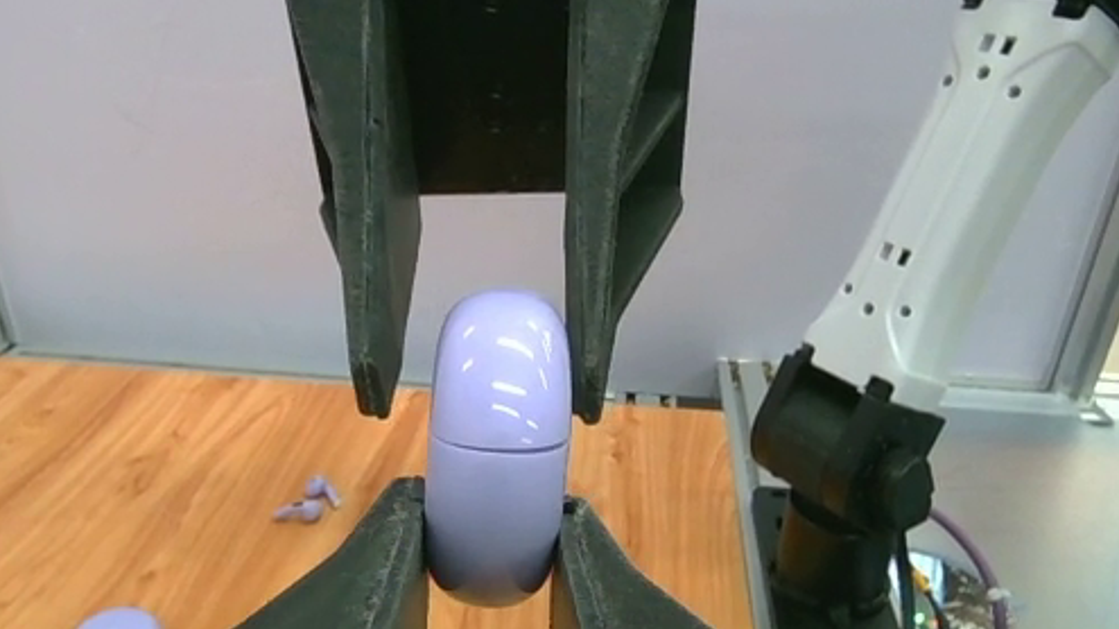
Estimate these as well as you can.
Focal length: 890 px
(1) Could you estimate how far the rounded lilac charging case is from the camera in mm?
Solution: 121 mm
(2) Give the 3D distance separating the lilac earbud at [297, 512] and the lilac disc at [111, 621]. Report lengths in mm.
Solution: 146 mm
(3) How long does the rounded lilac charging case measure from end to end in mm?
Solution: 45 mm
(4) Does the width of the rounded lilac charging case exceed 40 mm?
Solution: no
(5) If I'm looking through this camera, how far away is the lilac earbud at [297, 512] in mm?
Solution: 599 mm
